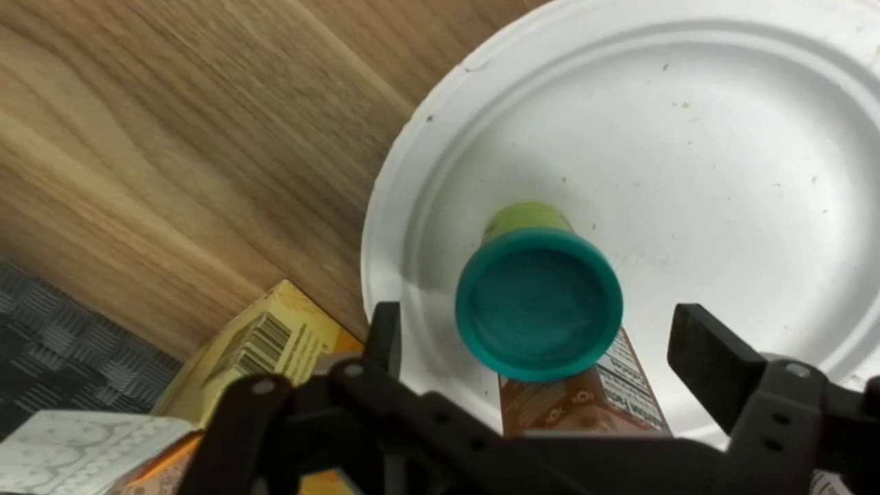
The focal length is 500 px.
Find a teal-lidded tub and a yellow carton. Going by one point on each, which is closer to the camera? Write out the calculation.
Teal-lidded tub: pixel (539, 305), depth ≈ 15.1 cm
Yellow carton: pixel (299, 364), depth ≈ 19.4 cm
Compare the depths: 15.1 < 19.4
Answer: teal-lidded tub
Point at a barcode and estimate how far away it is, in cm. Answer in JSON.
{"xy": [265, 341], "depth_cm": 18.6}
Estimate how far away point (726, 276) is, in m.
0.208
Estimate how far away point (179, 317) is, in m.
0.231
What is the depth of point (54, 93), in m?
0.183
